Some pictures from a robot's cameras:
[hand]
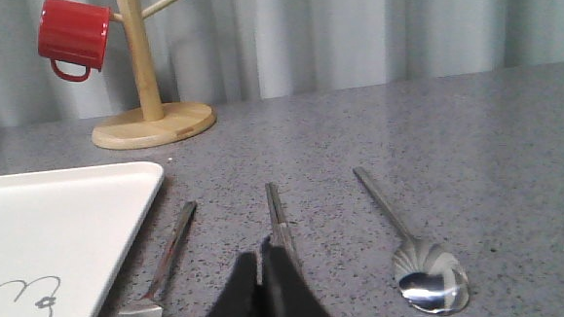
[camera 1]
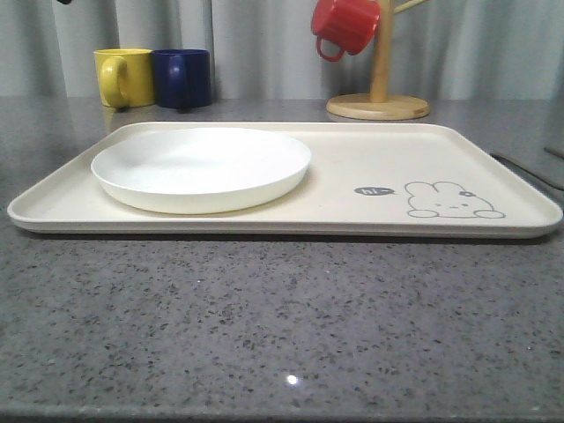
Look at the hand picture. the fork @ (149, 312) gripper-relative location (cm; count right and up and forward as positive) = -6, -9, +10
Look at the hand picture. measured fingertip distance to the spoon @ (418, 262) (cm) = 18
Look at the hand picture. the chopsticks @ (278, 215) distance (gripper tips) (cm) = 23
